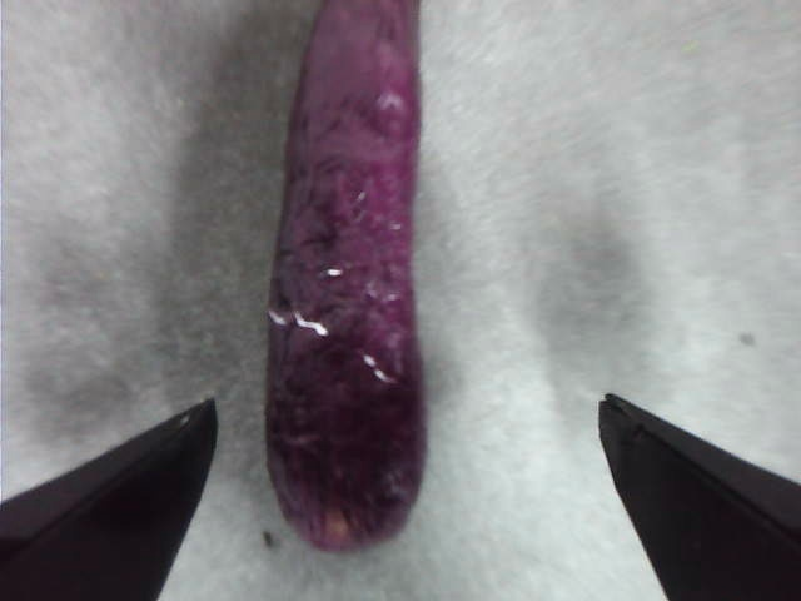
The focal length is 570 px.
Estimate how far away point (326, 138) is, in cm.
13.5
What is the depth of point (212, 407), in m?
0.128
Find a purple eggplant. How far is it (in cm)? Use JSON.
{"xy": [346, 410], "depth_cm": 12.4}
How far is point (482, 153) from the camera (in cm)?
16.8
